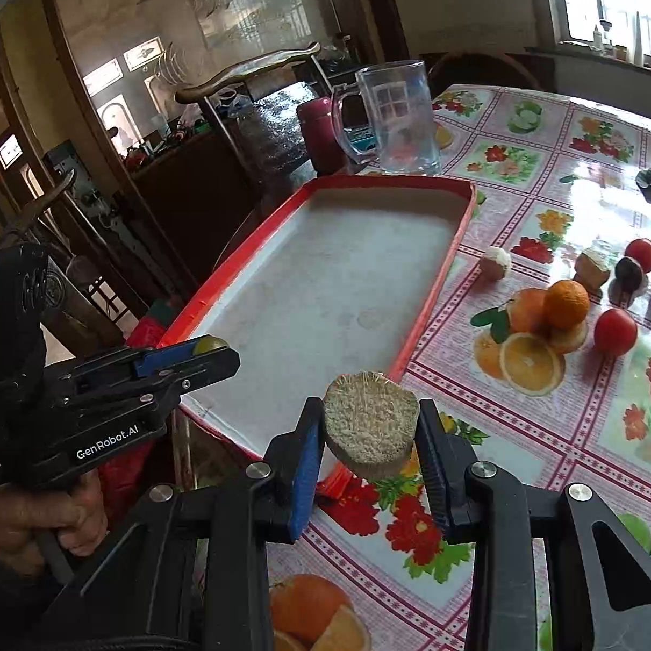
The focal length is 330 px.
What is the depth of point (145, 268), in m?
1.016
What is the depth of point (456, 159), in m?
0.399
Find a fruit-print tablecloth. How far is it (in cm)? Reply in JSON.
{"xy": [628, 426], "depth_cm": 14.7}
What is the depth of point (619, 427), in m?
0.149
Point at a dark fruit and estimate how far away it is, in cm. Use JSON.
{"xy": [629, 271], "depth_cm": 19.7}
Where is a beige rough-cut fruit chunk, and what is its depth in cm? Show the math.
Position in the image: (370, 423)
Edges: (325, 418), (414, 434)
Apparent span = √((414 − 325)² + (434 − 418)²) = 90 px
Physical span ≈ 2.9 cm
Distance = focal length × physical span / apparent span = 330 × 2.9 / 90 = 10.6 cm
